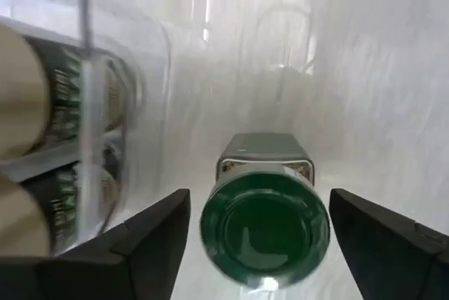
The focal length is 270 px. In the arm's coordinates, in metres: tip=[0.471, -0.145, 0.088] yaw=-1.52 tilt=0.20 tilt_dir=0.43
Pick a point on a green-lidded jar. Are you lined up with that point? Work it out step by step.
Green-lidded jar: at (265, 227)
Going straight down, the gripper lands at: (261, 199)
Gap right in the picture ≈ 0.001 m
Gap up in the picture ≈ -0.003 m
Picture right, in the arm's axes = (cos(yaw), sin(yaw)) = (cos(-1.52), sin(-1.52)) = (0.051, -0.999)
Picture up, in the arm's axes = (-sin(yaw), cos(yaw)) = (0.999, 0.051)
Move = gap right · picture right + gap up · picture up = 0.001 · (0.051, -0.999) + (-0.003) · (0.999, 0.051) = (-0.003, -0.001) m
New position = tip + move = (0.471, -0.145) + (-0.003, -0.001) = (0.468, -0.146) m
Distance to move = √((-0.003)² + (-0.001)²) = 0.003 m
Lined up (within 0.02 m)? 0.003 < 0.02, so yes
